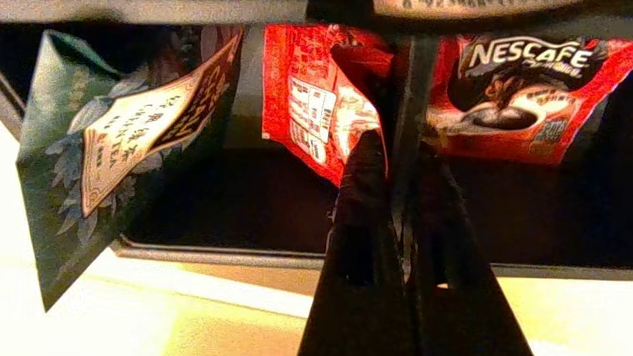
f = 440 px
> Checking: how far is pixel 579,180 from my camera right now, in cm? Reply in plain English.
The camera is 16.9 cm from pixel 579,180.
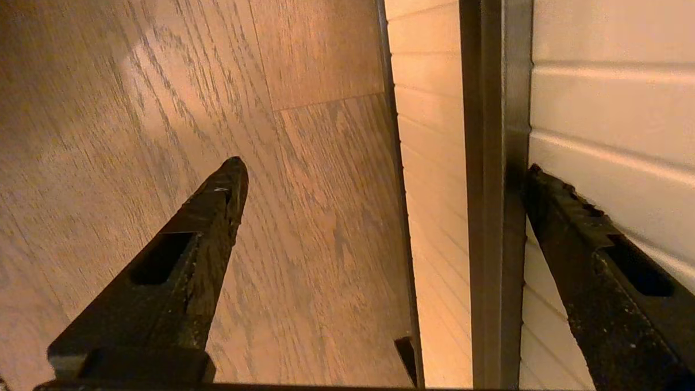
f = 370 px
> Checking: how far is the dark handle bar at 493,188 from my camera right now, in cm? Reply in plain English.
The camera is 12.3 cm from the dark handle bar at 493,188.
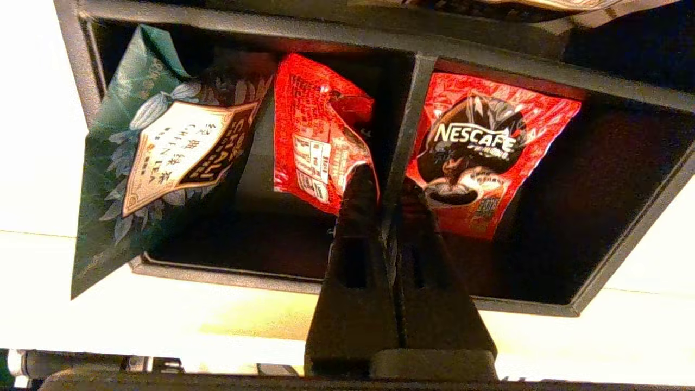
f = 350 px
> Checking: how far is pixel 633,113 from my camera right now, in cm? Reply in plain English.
The camera is 15.5 cm from pixel 633,113.
